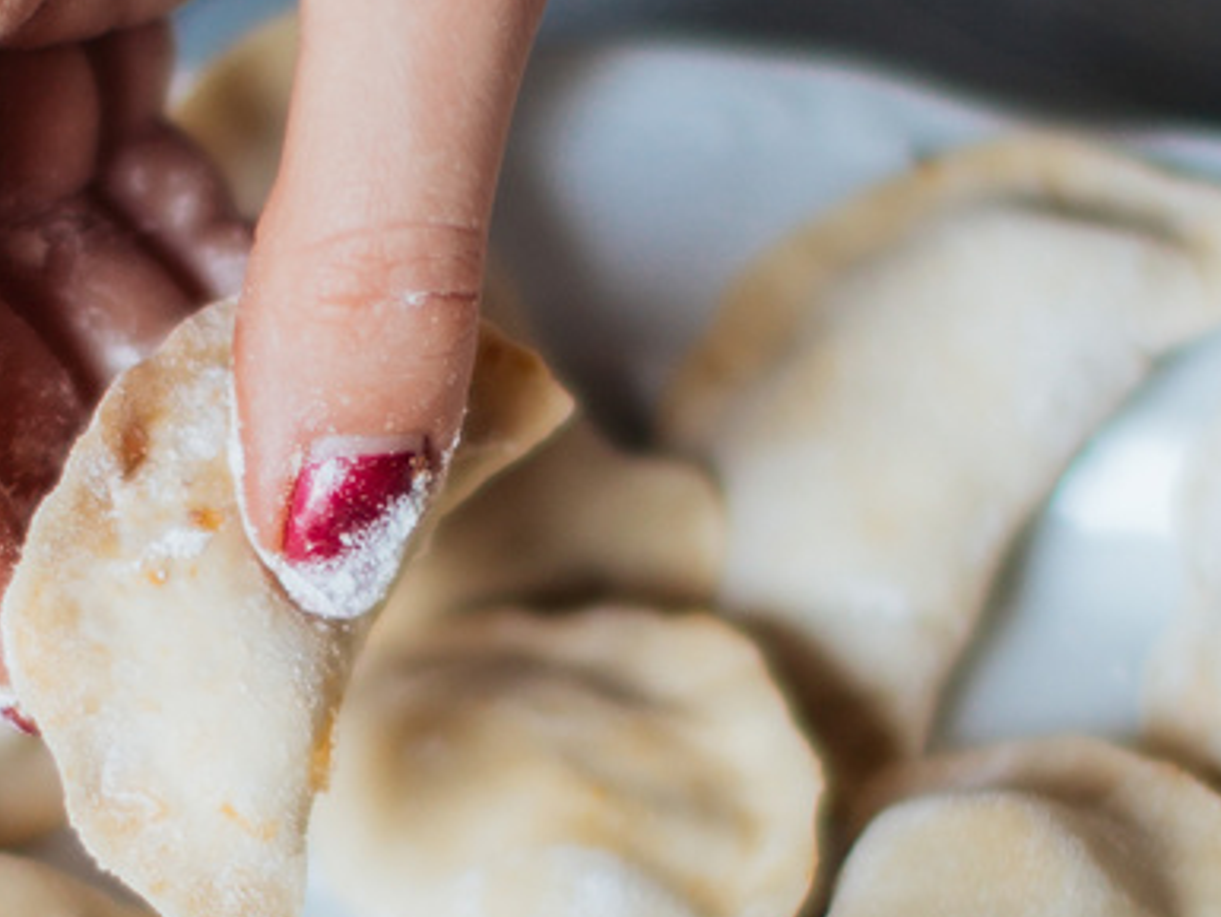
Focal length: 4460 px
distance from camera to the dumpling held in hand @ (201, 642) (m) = 0.415
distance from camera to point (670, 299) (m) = 0.524
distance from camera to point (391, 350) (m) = 0.397
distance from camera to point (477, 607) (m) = 0.492
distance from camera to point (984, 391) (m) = 0.497
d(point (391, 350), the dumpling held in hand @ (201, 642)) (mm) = 35
